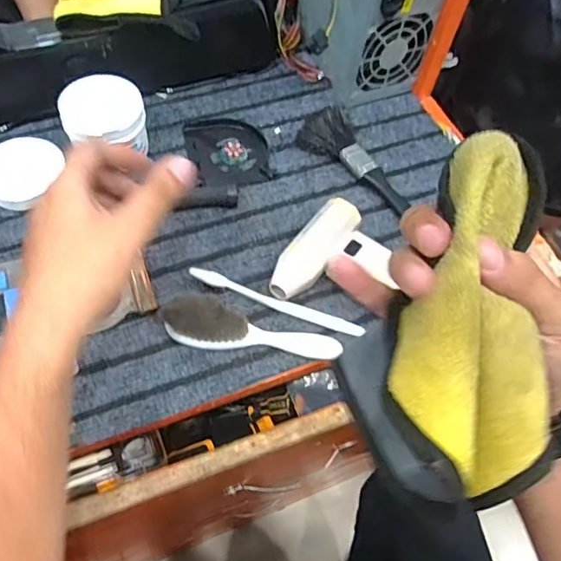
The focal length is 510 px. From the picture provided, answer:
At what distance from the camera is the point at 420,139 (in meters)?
0.582

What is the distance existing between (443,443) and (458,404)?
0.055 ft

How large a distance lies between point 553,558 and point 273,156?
418mm

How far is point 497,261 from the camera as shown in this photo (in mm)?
234

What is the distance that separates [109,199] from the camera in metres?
0.353

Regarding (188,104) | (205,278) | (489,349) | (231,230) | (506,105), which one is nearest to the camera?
(489,349)

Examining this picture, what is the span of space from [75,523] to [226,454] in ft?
0.385

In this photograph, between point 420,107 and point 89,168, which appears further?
point 420,107

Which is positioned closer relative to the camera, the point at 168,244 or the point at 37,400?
the point at 37,400

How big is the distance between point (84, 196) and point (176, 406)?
0.180 meters

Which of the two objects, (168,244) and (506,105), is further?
(506,105)

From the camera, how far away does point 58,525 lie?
10.59 inches

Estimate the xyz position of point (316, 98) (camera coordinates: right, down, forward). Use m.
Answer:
(0.040, -0.204, 0.609)

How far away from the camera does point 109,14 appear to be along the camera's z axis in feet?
1.653

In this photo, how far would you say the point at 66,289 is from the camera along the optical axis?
271 mm

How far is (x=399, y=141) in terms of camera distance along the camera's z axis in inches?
22.74

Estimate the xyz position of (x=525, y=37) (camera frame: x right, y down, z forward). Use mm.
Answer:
(284, -280, 651)

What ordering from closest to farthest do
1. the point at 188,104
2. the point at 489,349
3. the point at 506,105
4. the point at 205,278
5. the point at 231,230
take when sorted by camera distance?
1. the point at 489,349
2. the point at 205,278
3. the point at 231,230
4. the point at 188,104
5. the point at 506,105

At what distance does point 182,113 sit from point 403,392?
45.0 cm

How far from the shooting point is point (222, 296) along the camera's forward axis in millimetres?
448

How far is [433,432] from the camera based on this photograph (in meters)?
0.206

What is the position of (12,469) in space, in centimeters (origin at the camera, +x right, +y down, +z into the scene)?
(-13.7, 9.7, 24.7)

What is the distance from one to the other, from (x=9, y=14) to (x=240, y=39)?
41.0 cm
